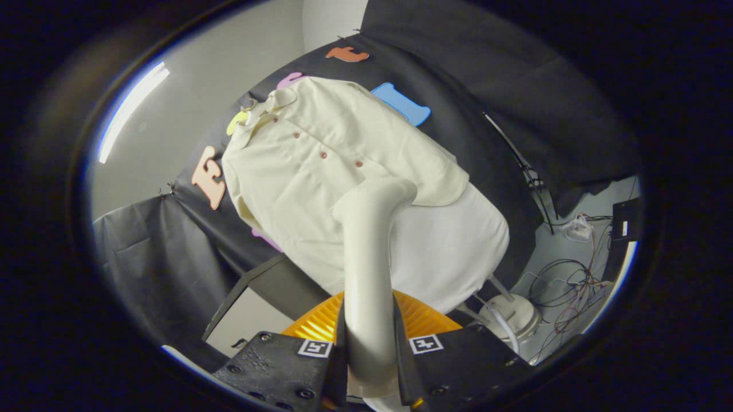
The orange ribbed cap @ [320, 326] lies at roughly 8.8 cm from the camera.
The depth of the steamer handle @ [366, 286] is 10.4 cm.
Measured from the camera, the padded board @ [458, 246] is 31.8 cm away.
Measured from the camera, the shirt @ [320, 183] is 36.6 cm away.
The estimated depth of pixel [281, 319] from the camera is 23.5 cm.
